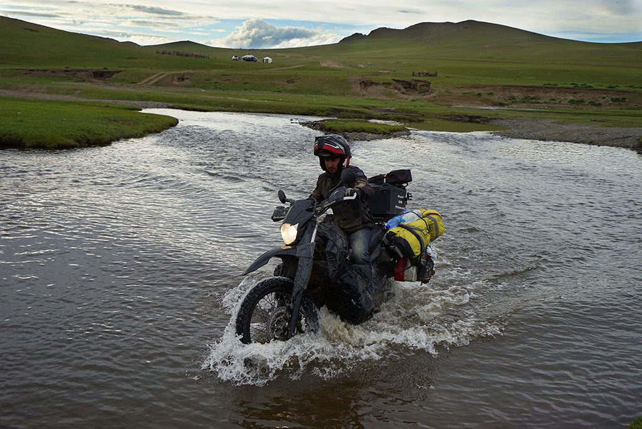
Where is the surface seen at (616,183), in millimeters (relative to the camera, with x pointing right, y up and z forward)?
(12066, 1279, 21656)

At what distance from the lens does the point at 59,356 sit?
662 centimetres

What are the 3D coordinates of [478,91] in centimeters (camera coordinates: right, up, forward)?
(2374, 1850, 7988)

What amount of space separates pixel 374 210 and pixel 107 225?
23.0ft

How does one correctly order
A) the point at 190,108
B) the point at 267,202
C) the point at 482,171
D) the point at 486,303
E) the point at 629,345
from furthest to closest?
the point at 190,108 > the point at 482,171 > the point at 267,202 > the point at 486,303 > the point at 629,345

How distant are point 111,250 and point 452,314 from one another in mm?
6708

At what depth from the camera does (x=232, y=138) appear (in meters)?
31.3

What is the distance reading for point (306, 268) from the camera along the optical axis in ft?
20.6

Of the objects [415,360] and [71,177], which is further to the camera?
[71,177]

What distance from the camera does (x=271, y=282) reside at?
627cm

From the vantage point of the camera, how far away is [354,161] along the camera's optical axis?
83.0 ft

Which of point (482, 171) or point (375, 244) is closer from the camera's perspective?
point (375, 244)

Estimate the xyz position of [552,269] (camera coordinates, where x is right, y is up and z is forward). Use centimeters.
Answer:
(480, -113, 1100)

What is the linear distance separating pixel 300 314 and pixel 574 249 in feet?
27.3

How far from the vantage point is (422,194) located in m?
18.1

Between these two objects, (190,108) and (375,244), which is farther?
(190,108)

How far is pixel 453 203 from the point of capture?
1689 cm

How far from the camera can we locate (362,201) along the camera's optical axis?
7.46m

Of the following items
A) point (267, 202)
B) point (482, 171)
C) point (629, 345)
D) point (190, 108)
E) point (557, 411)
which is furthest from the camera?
point (190, 108)

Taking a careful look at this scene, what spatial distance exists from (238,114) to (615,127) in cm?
3315

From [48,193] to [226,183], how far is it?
5.55 meters

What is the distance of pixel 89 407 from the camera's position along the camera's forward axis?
5.63 m

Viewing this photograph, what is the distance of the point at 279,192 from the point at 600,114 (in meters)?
60.8
